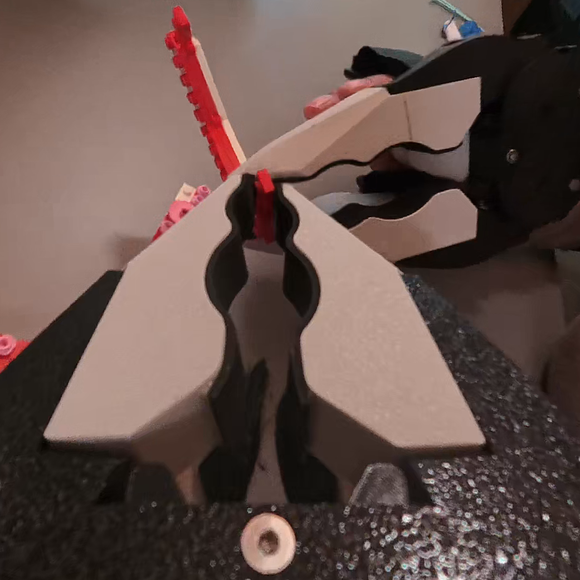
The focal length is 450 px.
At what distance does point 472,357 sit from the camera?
81 millimetres

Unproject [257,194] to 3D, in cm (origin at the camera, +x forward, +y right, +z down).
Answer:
(14.0, -1.1, -3.2)

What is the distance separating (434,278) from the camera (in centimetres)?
30.3

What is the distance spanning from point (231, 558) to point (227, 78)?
31.2 centimetres

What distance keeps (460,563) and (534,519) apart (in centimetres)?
1.4

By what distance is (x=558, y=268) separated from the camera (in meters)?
0.389

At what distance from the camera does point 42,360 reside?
0.075 meters

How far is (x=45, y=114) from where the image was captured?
0.224m

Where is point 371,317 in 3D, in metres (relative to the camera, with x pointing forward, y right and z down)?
(0.087, 0.015, 0.004)

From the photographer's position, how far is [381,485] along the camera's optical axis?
0.063 meters

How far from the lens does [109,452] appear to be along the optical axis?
2.57 inches

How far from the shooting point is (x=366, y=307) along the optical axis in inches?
3.51

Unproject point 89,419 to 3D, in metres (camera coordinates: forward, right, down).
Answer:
(0.068, -0.030, 0.018)

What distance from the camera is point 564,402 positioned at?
273 millimetres
